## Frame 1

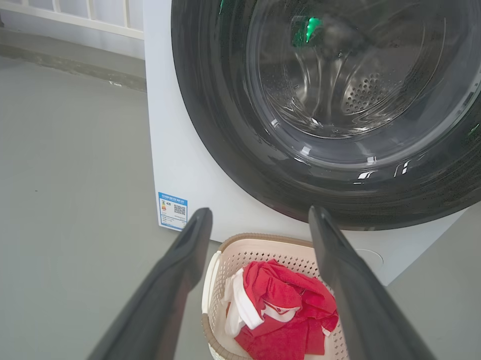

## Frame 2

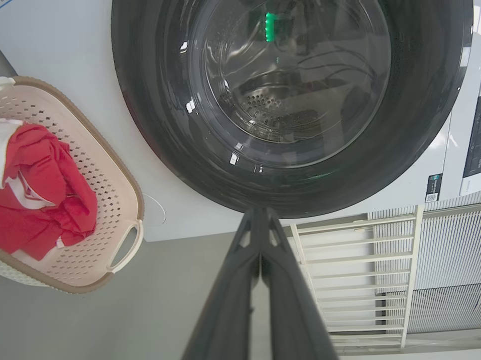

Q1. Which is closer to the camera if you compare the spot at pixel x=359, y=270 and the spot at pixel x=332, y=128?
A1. spot at pixel x=332, y=128

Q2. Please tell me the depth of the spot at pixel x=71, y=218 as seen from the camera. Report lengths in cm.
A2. 49.1

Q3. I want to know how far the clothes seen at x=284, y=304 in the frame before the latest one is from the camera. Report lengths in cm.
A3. 44.3

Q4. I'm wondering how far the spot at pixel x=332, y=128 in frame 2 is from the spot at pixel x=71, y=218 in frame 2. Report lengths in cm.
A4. 53.1

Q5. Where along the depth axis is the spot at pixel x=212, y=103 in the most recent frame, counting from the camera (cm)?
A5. 46.5

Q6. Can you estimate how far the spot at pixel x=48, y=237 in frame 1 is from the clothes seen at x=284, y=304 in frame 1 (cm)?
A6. 53.0

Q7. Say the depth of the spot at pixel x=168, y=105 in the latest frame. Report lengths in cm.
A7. 43.0

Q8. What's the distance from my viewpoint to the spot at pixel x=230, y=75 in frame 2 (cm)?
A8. 43.9

